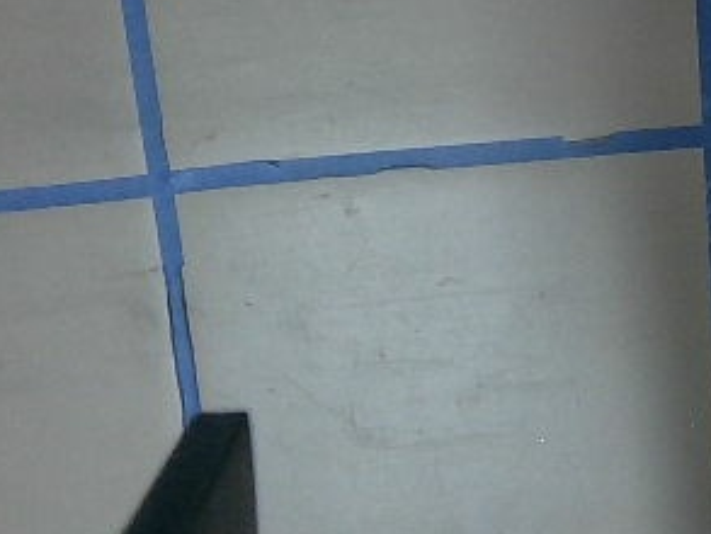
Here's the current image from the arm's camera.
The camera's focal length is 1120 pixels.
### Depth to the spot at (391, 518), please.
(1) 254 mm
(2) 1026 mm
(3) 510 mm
3

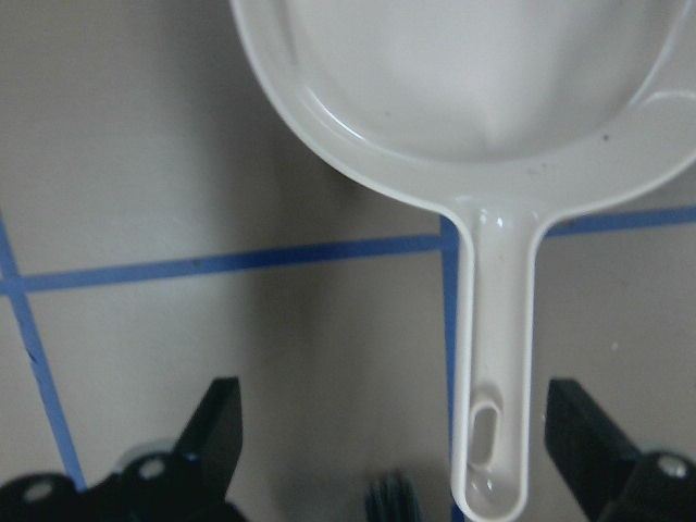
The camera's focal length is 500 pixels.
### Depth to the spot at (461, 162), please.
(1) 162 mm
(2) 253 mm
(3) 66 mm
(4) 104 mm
2

